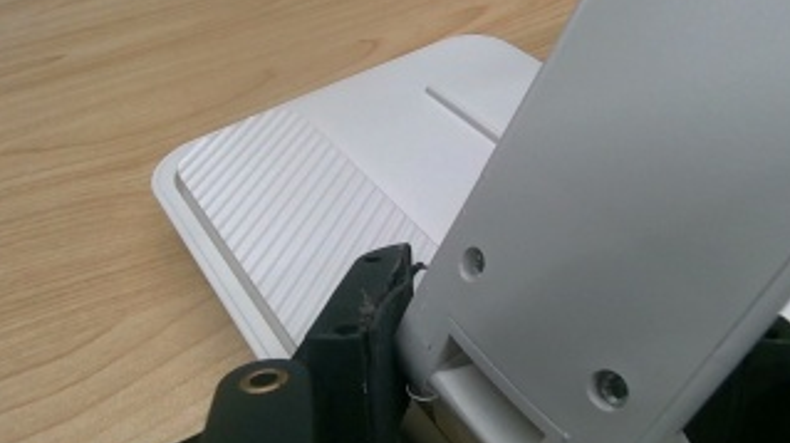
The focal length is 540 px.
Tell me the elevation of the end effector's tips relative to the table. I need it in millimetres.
roughly 20 millimetres
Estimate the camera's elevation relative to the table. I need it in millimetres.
roughly 114 millimetres
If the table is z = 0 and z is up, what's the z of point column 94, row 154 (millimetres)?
roughly 0 millimetres
